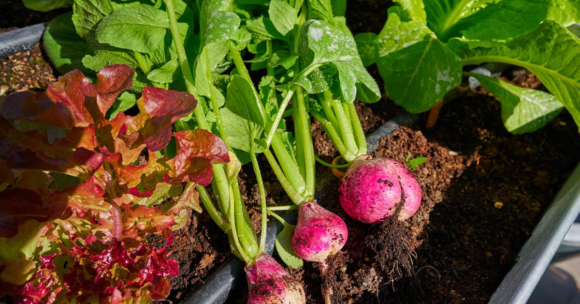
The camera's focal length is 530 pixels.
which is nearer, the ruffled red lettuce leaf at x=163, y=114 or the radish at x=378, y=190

The ruffled red lettuce leaf

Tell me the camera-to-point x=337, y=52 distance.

About 31.1 cm

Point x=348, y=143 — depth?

About 32.7 cm

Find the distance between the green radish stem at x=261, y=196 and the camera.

About 29.4 cm

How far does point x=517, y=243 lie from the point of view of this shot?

About 32.4 cm

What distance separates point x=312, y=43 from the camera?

About 30.3 cm

